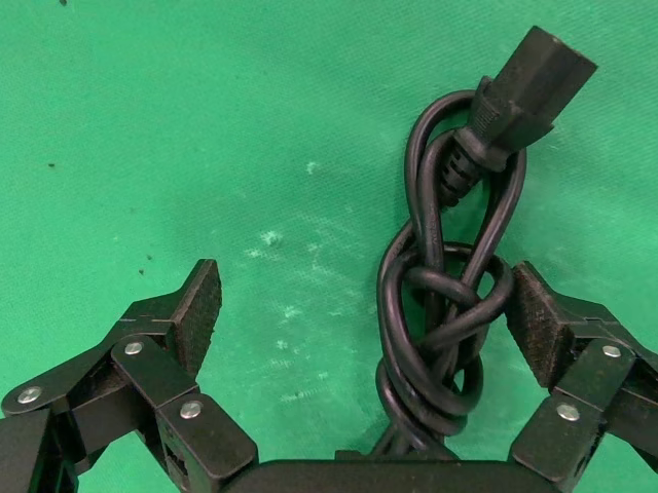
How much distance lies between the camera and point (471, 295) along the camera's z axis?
14.4 centimetres

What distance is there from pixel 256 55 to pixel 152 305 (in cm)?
10.0

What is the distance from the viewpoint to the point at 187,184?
178 millimetres

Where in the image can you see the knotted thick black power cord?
(444, 308)

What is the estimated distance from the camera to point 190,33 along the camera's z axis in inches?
6.63

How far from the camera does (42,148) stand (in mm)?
178

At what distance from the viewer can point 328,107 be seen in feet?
0.558

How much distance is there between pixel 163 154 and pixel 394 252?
0.319 feet

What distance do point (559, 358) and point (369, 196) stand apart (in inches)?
3.45

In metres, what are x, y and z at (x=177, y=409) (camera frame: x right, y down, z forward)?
(-0.030, 0.033, 0.090)

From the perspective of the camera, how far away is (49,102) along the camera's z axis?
175 millimetres

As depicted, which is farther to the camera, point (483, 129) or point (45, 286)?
point (45, 286)

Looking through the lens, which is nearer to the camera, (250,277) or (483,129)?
(483,129)

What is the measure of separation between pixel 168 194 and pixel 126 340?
8.2cm

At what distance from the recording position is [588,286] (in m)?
0.176

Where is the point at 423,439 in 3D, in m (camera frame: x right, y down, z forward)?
(0.033, 0.067, 0.153)

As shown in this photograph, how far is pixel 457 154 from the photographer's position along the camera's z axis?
0.152 m
